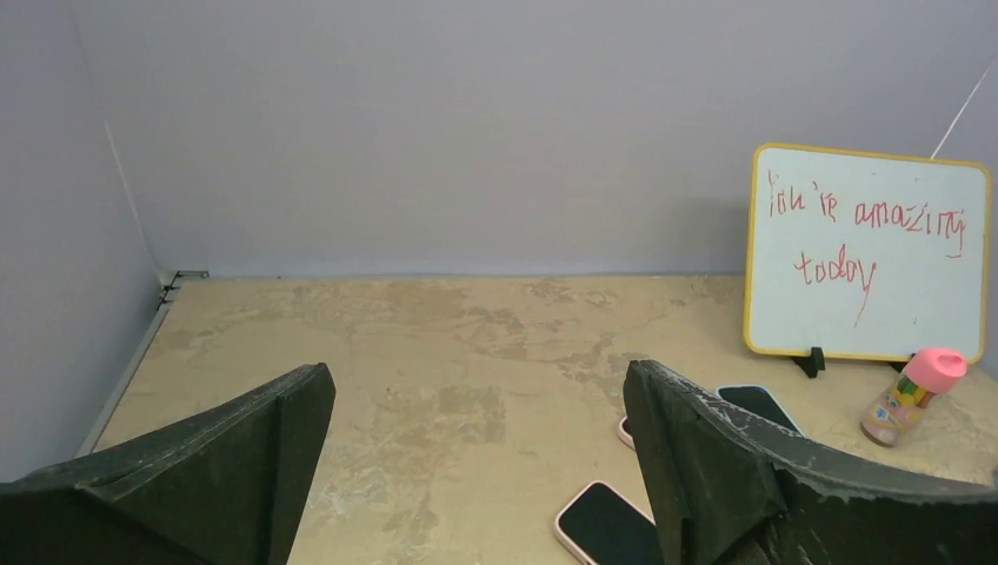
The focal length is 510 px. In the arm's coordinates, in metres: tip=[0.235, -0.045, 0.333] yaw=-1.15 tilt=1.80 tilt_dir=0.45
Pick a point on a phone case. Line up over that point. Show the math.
Phone case: at (563, 538)
Where the gripper would land: below the picture
Error right in the picture ≈ 0.096 m
Error up in the picture ≈ 0.130 m
Picture right, in the arm's axes = (cos(yaw), sin(yaw)) = (cos(-1.15), sin(-1.15)) = (0.408, -0.913)
Picture up, in the arm's axes = (-sin(yaw), cos(yaw)) = (0.913, 0.408)
Move = error right * picture right + error up * picture up = 0.096 * (0.408, -0.913) + 0.130 * (0.913, 0.408) = (0.158, -0.035) m
New position = tip + move = (0.235, -0.045) + (0.158, -0.035) = (0.393, -0.080) m
Length of the move = sqrt(0.158^2 + (-0.035)^2) = 0.162 m
Lined up before the move (within 0.02 m)? 0.162 >= 0.02, so no
